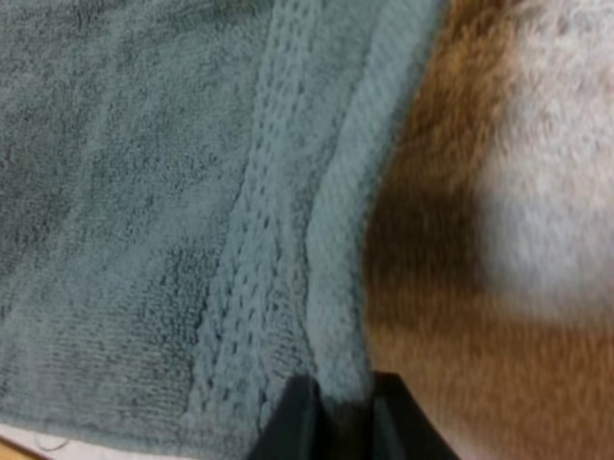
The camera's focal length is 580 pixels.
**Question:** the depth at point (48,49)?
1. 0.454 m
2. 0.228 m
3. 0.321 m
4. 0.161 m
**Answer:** 2

